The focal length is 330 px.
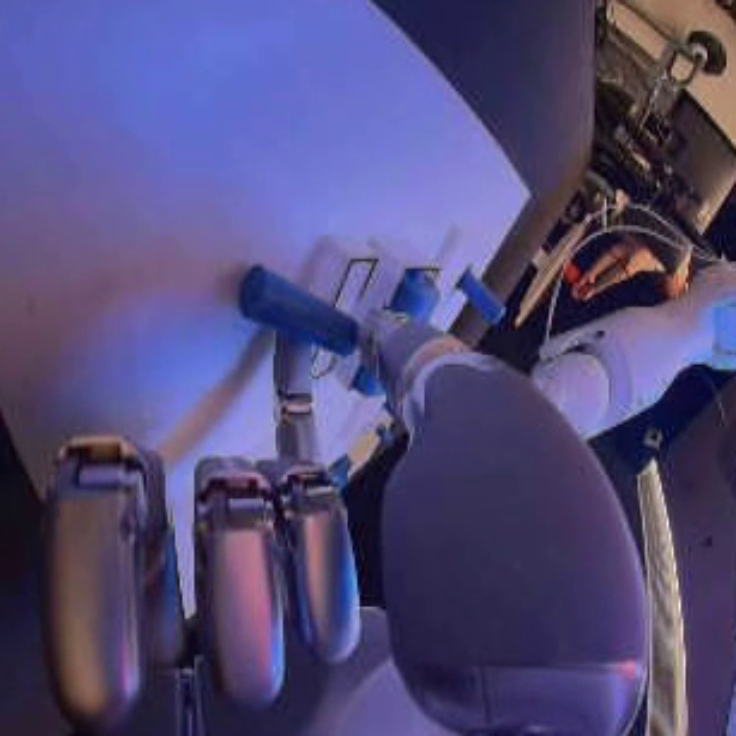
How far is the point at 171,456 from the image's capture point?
11.9 cm

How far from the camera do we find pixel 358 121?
0.101 metres

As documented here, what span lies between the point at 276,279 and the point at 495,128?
0.513 ft

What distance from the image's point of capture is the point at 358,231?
13.8 cm

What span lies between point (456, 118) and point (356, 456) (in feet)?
1.086

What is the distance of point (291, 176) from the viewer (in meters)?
0.095

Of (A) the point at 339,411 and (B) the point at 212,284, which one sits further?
(A) the point at 339,411

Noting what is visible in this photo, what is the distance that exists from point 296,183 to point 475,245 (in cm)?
21.0

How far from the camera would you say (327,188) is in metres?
0.110

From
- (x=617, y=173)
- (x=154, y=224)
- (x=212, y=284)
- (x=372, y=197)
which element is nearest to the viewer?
(x=154, y=224)

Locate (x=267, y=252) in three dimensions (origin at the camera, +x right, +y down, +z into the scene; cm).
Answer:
(-3.4, -3.2, 10.5)

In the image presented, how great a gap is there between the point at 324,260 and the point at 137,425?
0.286 feet

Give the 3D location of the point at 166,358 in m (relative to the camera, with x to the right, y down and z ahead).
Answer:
(-0.066, -0.004, 0.094)

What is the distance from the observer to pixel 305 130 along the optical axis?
0.088 meters

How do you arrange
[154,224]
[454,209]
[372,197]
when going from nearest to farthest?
1. [154,224]
2. [372,197]
3. [454,209]

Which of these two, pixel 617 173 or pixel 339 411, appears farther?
pixel 617 173

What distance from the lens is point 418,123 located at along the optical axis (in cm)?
12.3

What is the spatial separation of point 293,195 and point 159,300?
0.050 m

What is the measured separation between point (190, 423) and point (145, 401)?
2.7 centimetres

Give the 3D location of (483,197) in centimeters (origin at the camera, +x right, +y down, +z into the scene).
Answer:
(8.3, -10.1, 21.9)

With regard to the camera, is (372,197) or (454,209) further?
(454,209)

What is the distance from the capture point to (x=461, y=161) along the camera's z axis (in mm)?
167

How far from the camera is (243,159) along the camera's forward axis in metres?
0.079
